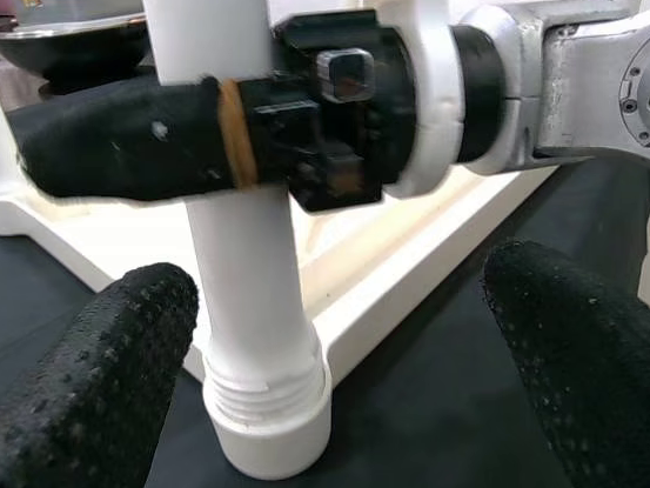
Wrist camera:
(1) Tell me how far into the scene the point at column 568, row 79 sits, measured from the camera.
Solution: 16.1 centimeters.
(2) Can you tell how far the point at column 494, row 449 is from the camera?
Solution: 20.3 centimeters.
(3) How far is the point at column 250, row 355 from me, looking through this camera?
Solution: 17.2 centimeters.
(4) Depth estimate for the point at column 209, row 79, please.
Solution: 11.8 centimeters.
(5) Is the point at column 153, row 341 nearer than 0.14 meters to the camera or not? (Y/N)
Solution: Y.
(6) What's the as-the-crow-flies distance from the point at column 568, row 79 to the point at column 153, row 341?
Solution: 15.5 centimeters.
